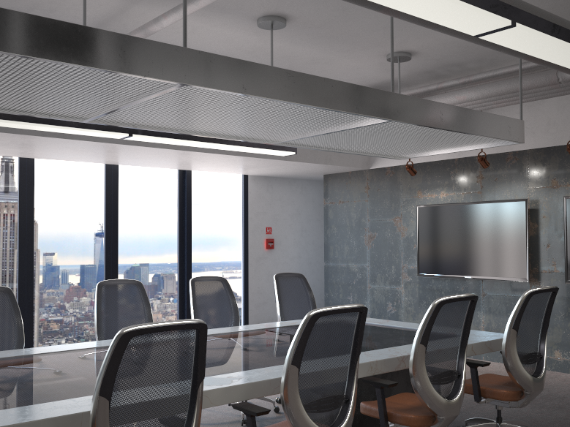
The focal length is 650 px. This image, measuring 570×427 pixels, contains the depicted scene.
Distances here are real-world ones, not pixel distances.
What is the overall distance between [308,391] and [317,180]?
831 centimetres

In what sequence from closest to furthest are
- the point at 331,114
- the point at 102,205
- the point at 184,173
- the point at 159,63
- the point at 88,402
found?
the point at 88,402
the point at 159,63
the point at 331,114
the point at 102,205
the point at 184,173

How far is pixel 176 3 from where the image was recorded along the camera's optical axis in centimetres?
513

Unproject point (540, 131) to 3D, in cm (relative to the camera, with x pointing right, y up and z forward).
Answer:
(294, 95, 745)

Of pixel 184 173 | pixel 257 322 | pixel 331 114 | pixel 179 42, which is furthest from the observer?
pixel 257 322

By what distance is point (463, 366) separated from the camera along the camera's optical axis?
12.8 feet

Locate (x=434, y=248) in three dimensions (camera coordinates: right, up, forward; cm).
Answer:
(194, -45, 842)

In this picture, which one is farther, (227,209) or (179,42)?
(227,209)

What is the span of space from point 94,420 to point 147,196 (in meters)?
7.11

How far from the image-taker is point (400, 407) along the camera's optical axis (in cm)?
393

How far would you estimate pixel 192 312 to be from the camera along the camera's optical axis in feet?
18.4

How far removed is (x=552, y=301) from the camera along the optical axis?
4.46 meters

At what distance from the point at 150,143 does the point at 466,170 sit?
3.93 m

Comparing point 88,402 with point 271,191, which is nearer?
point 88,402

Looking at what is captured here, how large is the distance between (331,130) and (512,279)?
3.78 meters

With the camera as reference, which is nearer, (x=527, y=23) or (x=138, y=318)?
(x=527, y=23)

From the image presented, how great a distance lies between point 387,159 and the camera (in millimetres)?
9260

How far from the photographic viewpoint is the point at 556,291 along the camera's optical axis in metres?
4.38

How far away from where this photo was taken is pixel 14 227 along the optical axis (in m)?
8.21

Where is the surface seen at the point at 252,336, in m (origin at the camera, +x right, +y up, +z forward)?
(-0.25, -0.94, 4.96)

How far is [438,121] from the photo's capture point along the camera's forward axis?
4.74 m

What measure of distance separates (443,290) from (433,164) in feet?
5.48

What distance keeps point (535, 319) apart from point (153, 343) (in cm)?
299
